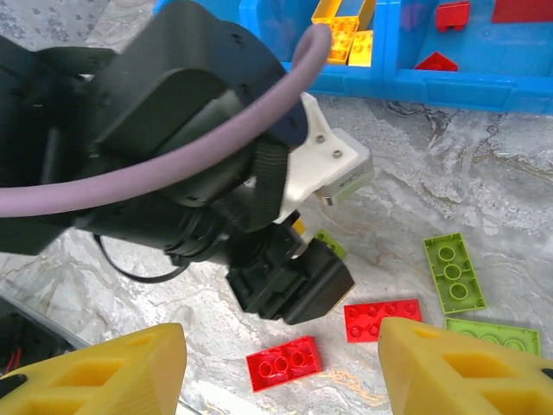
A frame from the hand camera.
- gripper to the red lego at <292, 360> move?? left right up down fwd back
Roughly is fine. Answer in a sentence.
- Head 12 millimeters right, 176 millimeters down and 141 millimeters forward.
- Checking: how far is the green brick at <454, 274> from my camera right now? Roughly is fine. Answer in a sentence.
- I'd estimate 279 millimeters.
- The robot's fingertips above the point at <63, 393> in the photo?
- Yes.
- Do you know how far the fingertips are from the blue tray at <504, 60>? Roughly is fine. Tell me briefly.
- Around 395 millimeters to the blue tray at <504, 60>.
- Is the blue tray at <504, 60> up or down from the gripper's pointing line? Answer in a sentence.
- In the tool frame, the vertical direction toward the blue tray at <504, 60> is up.
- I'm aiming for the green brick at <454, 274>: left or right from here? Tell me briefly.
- right
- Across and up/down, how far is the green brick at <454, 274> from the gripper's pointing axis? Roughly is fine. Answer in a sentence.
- The sideways and vertical offset from the gripper's axis to the green brick at <454, 274> is 146 millimeters right and 97 millimeters down.
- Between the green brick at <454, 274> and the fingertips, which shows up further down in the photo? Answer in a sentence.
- The fingertips are further down in the photo.
